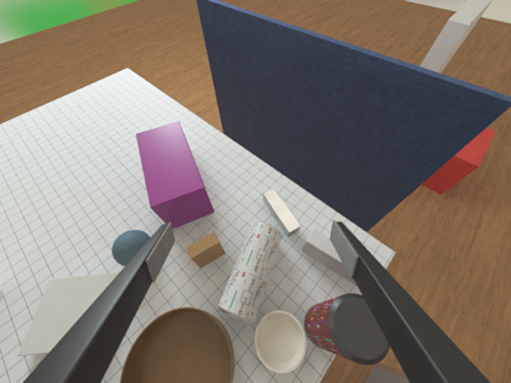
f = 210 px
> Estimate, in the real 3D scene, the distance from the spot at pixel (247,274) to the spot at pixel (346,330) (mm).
136
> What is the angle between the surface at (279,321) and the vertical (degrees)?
89
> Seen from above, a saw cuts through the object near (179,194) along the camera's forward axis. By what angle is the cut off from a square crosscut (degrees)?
66
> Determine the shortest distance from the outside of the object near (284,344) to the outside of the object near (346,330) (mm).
4
